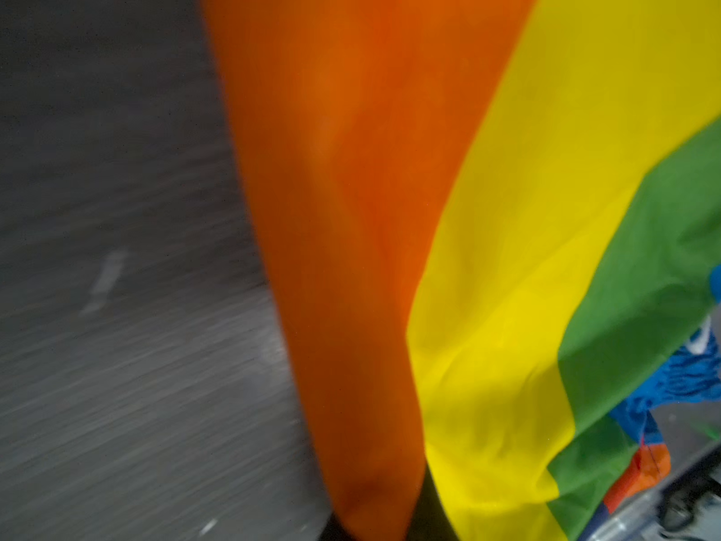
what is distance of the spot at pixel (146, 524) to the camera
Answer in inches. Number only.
5.2
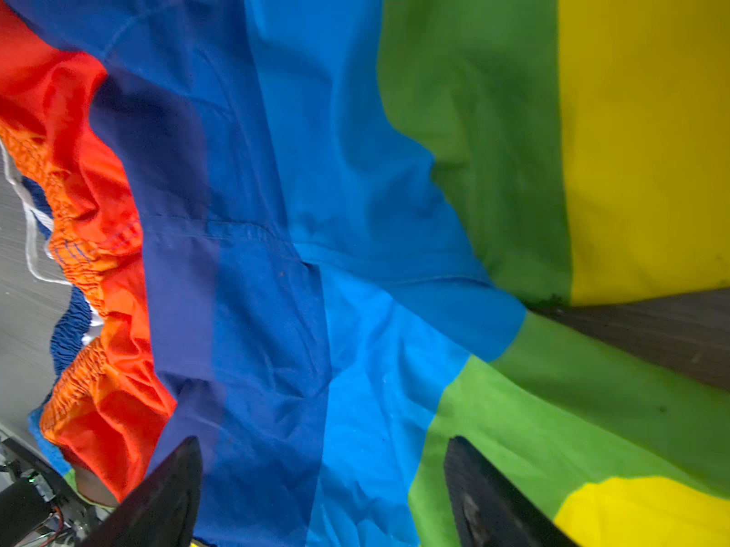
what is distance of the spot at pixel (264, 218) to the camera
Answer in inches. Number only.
5.1
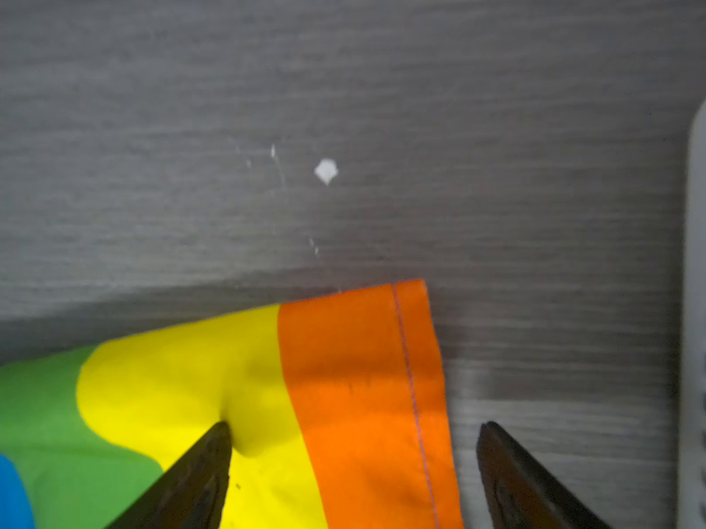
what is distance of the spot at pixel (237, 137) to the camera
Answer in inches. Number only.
4.1
